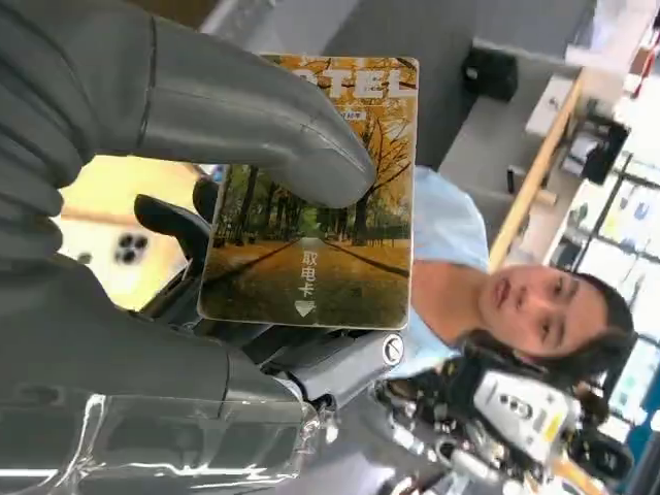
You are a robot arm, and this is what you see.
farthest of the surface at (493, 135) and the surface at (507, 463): the surface at (493, 135)
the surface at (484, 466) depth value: 1.59 m
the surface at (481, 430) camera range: 1.60 m
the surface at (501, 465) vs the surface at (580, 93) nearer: the surface at (501, 465)
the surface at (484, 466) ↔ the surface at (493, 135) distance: 1.98 m
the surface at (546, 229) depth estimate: 2.68 m
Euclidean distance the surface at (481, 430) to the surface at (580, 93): 2.05 m
